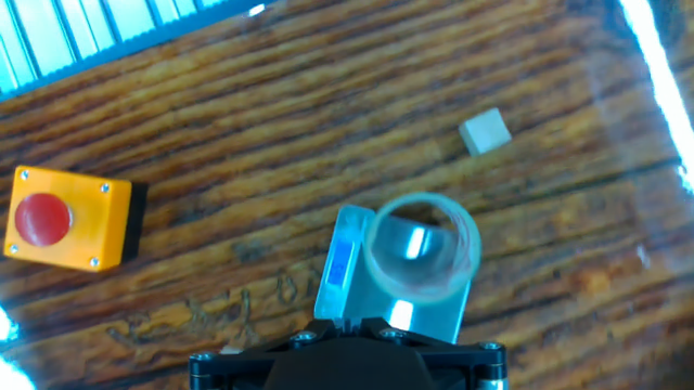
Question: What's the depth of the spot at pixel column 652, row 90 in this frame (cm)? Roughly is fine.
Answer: 43 centimetres

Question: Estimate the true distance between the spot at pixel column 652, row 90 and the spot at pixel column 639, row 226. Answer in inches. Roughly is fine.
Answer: 5 inches

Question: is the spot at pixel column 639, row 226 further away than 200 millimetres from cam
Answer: yes

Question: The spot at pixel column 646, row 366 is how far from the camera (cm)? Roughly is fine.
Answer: 44 centimetres

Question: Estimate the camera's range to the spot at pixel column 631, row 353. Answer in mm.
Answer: 439 millimetres

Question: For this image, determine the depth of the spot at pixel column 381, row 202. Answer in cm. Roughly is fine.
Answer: 44 centimetres

